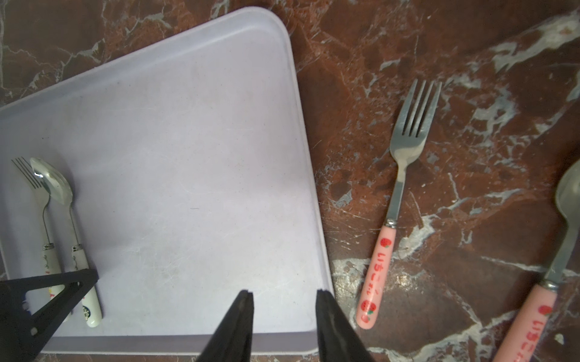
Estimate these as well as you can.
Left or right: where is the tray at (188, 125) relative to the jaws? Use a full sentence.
The lateral correction needed for the tray at (188, 125) is to the left.

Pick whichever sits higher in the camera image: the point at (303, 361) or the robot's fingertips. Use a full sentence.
The robot's fingertips are higher in the camera image.

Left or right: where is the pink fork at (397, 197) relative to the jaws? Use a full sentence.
The lateral correction needed for the pink fork at (397, 197) is to the right.

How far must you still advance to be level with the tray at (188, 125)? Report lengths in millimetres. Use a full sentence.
Projected onto the approach axis, the distance from the fingertips to the tray at (188, 125) comes to 130 millimetres.

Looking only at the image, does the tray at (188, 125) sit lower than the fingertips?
No.

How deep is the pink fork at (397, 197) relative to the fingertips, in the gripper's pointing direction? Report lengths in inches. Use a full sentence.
The along-axis distance from the fingertips to the pink fork at (397, 197) works out to 2.8 inches.

